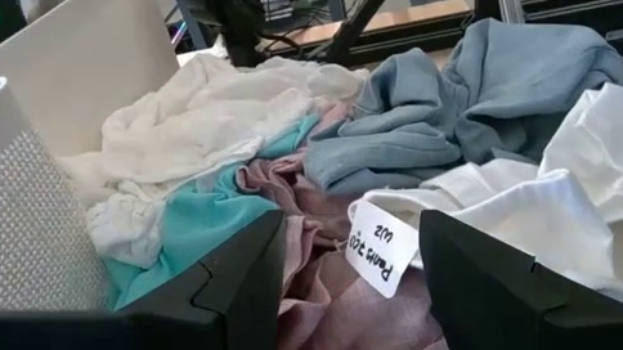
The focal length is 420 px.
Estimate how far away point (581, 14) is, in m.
0.574
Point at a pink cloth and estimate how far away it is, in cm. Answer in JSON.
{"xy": [318, 310], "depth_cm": 20.4}
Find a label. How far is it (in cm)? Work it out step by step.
Location: (385, 250)
Edges: (362, 275), (392, 216)
Size in pixels = sqrt((392 - 362)^2 + (275 - 216)^2) = 66 px
Actual size: about 3.4 cm
Depth = focal length * actual size / size in pixels = 420 * 3.4 / 66 = 21.6 cm
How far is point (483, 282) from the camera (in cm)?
7.4
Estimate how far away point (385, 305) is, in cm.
19.6
